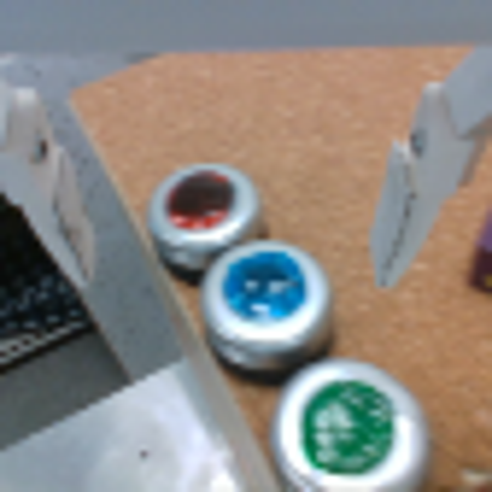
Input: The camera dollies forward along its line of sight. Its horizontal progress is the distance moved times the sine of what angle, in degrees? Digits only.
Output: 40
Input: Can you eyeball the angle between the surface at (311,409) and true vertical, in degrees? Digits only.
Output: 78
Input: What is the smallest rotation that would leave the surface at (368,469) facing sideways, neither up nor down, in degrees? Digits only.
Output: 64
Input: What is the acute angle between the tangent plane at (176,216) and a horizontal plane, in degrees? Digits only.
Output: 10
